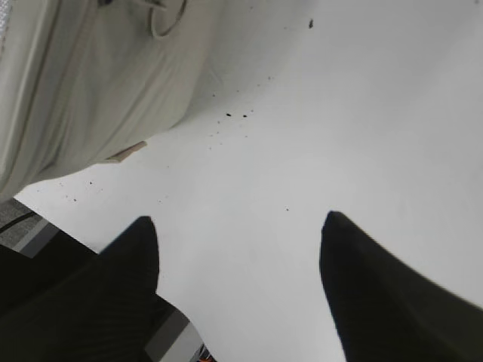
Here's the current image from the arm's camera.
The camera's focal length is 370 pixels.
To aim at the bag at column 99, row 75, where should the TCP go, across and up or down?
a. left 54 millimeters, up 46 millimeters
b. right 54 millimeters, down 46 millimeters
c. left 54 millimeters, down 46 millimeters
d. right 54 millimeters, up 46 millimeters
a
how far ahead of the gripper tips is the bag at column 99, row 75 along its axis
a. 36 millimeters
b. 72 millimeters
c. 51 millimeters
c
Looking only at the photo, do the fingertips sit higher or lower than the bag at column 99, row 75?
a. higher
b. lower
b
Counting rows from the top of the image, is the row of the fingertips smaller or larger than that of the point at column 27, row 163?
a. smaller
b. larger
b
